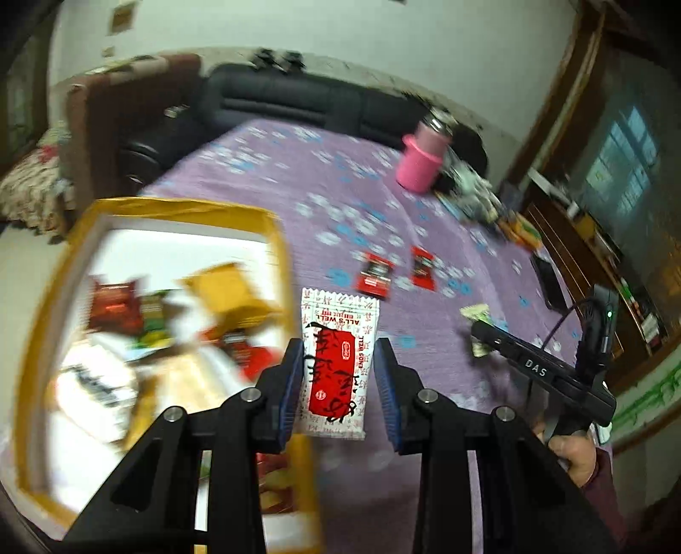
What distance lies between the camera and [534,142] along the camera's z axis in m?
1.133

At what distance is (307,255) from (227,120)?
1.299 meters

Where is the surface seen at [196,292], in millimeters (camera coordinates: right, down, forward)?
(-126, 10, 211)

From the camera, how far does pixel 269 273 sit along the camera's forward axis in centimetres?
26.8

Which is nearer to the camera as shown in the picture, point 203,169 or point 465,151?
point 203,169

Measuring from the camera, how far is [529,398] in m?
0.248

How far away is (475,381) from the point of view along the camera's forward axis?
252mm

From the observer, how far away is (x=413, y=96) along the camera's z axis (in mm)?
1284

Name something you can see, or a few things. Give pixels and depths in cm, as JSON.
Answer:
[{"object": "yellow box", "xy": [281, 256], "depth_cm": 24.0}, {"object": "white-and-red sachet", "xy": [336, 362], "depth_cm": 11.4}]

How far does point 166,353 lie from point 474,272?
16.70 inches

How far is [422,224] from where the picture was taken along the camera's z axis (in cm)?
42.9

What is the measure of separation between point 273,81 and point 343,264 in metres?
1.353

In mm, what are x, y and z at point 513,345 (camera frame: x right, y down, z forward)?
(152, 56, 185)

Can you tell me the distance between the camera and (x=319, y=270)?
297mm

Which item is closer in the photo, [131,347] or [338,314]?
[338,314]

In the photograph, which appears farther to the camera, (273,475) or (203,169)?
(203,169)

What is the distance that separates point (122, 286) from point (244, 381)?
0.412 ft

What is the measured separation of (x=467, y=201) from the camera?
1.660ft
